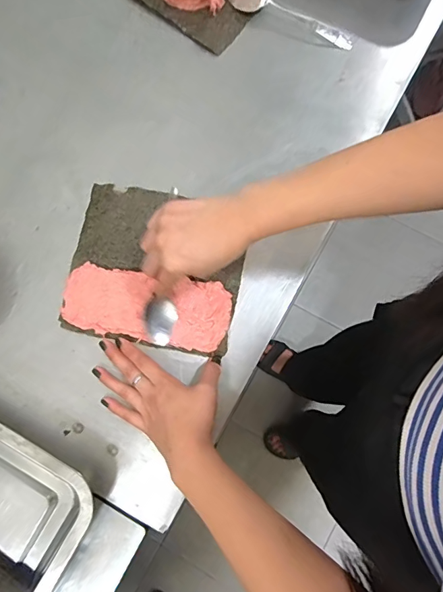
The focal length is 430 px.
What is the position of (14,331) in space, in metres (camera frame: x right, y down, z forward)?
(-0.239, 0.042, 0.480)

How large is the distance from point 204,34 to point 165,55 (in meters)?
0.057

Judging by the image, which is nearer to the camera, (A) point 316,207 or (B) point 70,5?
(A) point 316,207

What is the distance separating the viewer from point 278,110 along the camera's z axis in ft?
1.828

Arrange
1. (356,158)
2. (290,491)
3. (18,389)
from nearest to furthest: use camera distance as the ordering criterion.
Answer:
1. (356,158)
2. (18,389)
3. (290,491)

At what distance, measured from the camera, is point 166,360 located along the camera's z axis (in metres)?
0.479

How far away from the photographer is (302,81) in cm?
56.2

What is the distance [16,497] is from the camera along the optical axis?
1.436 ft

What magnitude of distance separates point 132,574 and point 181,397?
1.001 meters

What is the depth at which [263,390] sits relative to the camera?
4.072ft

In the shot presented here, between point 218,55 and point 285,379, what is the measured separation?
82.2 cm

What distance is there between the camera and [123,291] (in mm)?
486

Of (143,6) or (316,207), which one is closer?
(316,207)

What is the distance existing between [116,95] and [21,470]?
461mm

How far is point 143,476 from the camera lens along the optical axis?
445 mm

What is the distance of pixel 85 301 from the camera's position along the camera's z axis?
0.486 meters

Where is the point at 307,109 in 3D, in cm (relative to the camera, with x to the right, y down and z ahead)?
(10.6, -23.0, 55.4)

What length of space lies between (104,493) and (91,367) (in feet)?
0.445

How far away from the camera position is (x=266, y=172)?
53.2cm

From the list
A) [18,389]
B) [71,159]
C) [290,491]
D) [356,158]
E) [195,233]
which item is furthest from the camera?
[290,491]

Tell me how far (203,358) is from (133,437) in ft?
0.382

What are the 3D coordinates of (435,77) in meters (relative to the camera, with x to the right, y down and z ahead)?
(0.666, -0.679, 1.413)

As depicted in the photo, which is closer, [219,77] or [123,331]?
[123,331]
